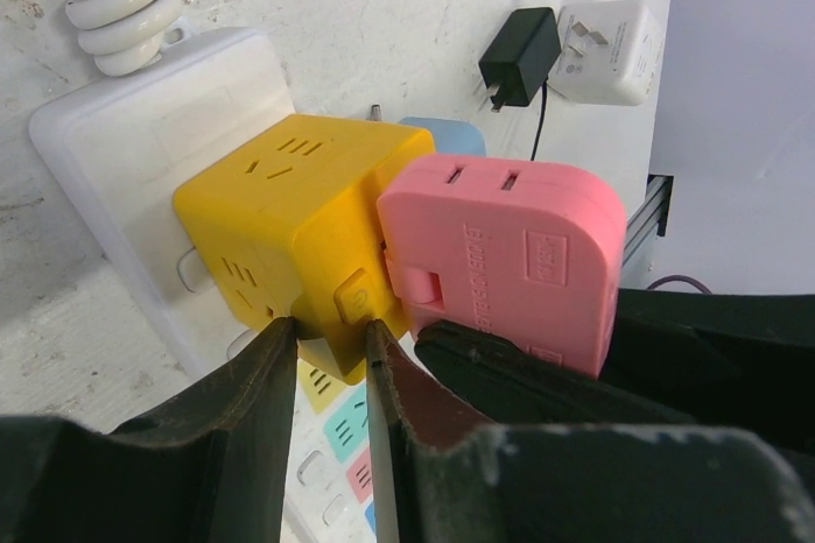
Does the pink plug block at 504,228 measure less than 3 cm from side to side?
Answer: No.
Which one is closer up, the white adapter at 604,73 or the pink plug block at 504,228?
Answer: The pink plug block.
For this image, determine the depth of the yellow cube adapter at 274,210.
Answer: Roughly 12.8 cm.
